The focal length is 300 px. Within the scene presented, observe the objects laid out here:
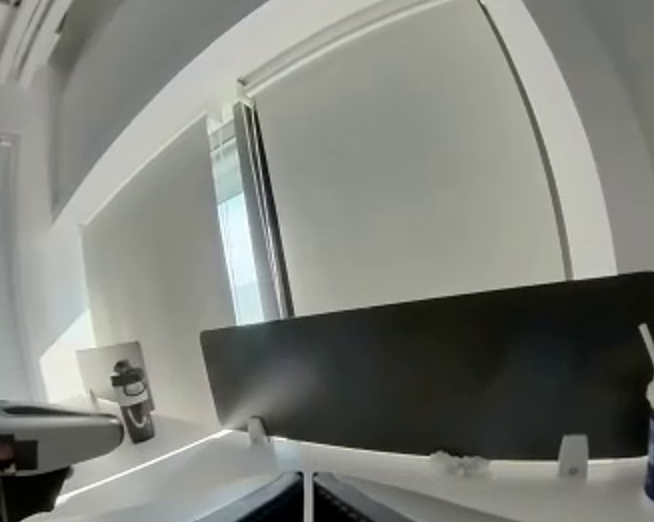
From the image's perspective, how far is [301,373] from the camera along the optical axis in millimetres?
499

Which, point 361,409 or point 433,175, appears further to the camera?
point 433,175

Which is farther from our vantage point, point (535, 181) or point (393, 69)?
point (393, 69)

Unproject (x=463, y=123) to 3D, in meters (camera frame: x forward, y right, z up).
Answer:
(0.656, 0.308, 0.321)

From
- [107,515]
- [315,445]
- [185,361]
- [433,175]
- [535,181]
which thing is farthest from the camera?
[185,361]

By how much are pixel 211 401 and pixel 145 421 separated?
1.064 ft

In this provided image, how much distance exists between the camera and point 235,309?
880mm

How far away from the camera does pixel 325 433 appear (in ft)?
1.553

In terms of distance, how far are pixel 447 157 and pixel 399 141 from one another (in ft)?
0.399

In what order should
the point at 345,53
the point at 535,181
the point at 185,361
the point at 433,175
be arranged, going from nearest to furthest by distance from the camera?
the point at 535,181 < the point at 433,175 < the point at 345,53 < the point at 185,361

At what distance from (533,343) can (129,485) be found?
710mm

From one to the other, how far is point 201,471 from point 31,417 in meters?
0.458

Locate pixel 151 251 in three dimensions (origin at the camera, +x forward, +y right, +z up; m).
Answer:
(1.112, -0.703, 0.060)

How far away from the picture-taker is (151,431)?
62.6 centimetres

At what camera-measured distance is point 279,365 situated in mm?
524

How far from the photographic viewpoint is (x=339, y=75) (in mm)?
800

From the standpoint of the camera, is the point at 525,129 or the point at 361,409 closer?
the point at 361,409

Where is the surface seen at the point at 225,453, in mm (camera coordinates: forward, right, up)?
(520, -210, -392)

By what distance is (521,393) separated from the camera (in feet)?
1.082

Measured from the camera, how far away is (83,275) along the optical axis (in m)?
1.497

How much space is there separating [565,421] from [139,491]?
0.689m

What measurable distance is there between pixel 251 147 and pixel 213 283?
0.448 m

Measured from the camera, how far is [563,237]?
1.819 feet
